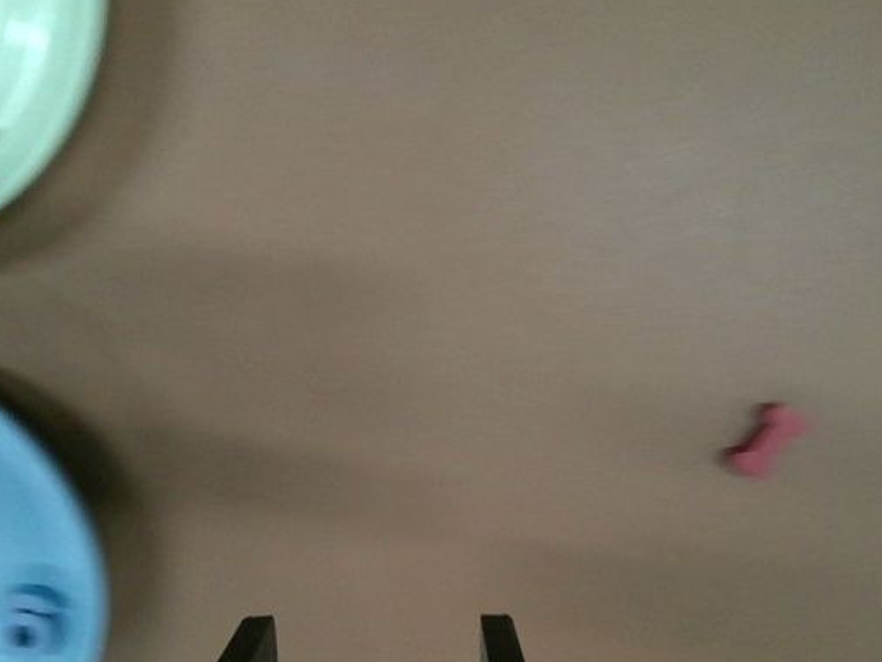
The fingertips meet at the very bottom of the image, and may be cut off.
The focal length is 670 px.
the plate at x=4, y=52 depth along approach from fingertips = 9.4 centimeters
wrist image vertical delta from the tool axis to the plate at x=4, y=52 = 17.4 centimeters up
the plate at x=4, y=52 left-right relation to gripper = left
